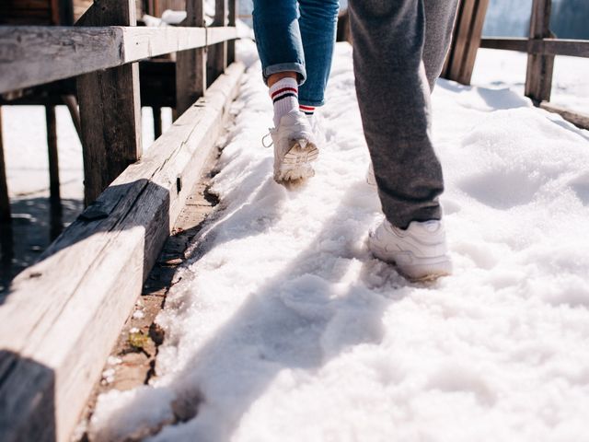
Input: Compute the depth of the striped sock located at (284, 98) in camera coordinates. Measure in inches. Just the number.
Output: 103.1
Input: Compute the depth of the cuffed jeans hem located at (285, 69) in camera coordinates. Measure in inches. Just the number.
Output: 101.4
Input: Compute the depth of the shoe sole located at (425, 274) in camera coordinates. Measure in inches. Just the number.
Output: 88.1
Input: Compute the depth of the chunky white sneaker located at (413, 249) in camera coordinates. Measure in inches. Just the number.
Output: 87.9
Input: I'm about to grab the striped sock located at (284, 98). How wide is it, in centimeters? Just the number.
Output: 8.9
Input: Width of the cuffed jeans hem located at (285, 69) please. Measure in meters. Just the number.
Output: 0.148
